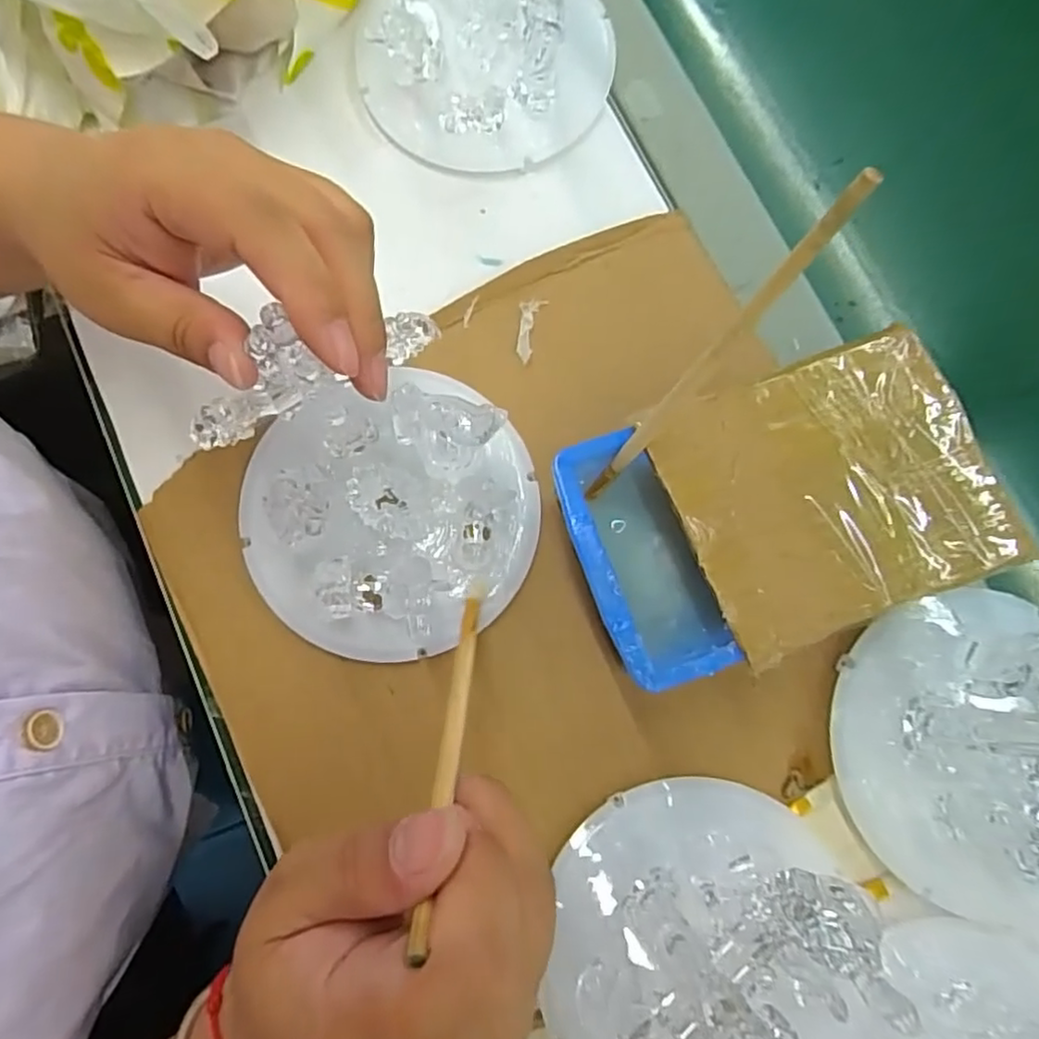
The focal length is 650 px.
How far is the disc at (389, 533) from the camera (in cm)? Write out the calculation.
Edge pixels: (238, 516), (540, 516)
Actual size ≈ 13.0 cm
Size in the image = 540 - 238 = 302 px
Depth = focal length · actual size / size in the image = 650 · 13.0 / 302 = 28.0 cm
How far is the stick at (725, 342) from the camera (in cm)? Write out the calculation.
Edge pixels: (877, 171), (589, 500)
Actual size ≈ 14.1 cm
Size in the image = √((877 - 589)² + (500 - 171)²) = 437 px
Depth = focal length · actual size / size in the image = 650 · 14.1 / 437 = 21.0 cm
